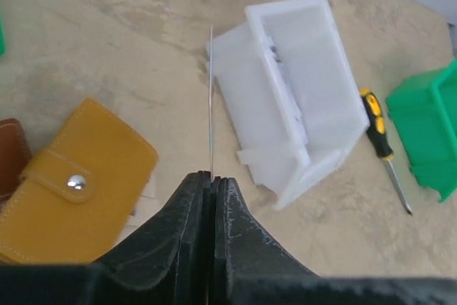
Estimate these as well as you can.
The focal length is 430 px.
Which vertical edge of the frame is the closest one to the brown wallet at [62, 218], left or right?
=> Left.
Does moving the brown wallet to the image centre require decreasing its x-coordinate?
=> No.
